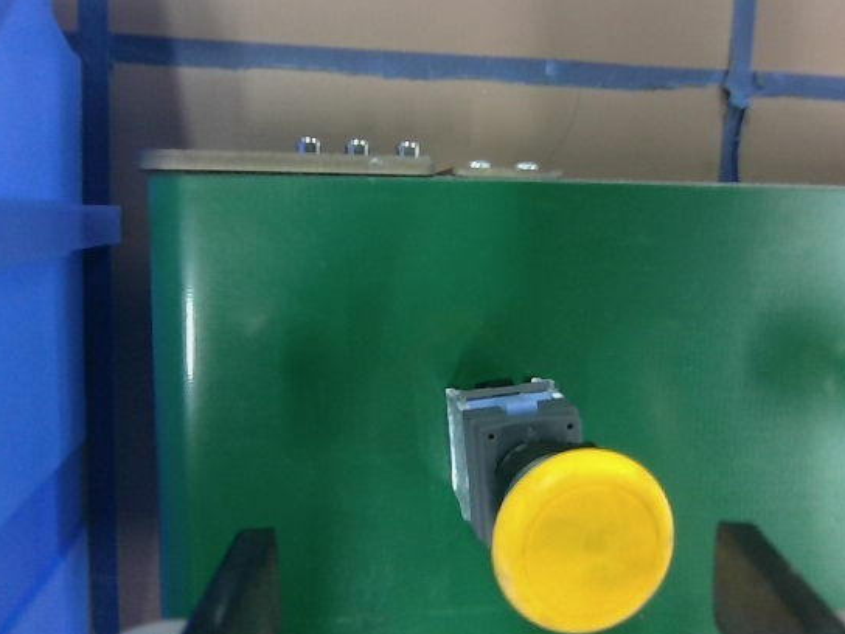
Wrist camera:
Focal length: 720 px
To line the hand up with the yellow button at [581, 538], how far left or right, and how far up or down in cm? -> right 1.9 cm; up 0.4 cm
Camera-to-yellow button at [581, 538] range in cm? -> 15.4 cm
